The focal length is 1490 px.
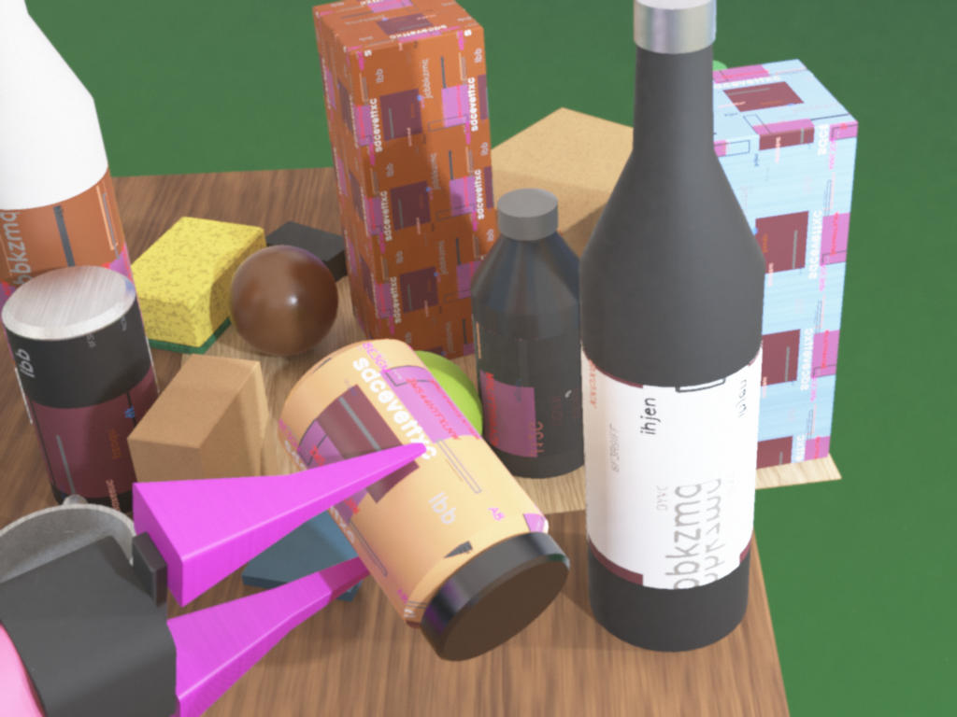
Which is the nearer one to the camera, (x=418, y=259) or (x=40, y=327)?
(x=40, y=327)

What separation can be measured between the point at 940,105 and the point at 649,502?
9.193 ft

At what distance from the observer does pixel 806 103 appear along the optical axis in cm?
70.0

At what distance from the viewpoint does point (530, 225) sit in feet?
2.376

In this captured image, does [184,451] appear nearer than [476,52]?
Yes

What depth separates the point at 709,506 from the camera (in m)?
0.638

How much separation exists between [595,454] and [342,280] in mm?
370

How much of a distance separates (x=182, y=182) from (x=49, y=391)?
1.308ft

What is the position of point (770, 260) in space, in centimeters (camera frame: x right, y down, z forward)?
(14.0, -4.7, 71.4)

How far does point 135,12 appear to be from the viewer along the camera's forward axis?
3.976 m

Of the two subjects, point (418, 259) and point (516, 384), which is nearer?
point (516, 384)

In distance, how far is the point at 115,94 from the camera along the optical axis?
353.5 cm

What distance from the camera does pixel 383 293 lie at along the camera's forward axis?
849 mm

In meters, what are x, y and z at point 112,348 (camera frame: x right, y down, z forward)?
(-0.180, -0.005, 0.733)

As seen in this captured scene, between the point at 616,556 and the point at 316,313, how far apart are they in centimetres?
28.4

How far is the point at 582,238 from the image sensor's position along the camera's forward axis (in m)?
0.932

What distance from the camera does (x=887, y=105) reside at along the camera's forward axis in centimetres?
322.3
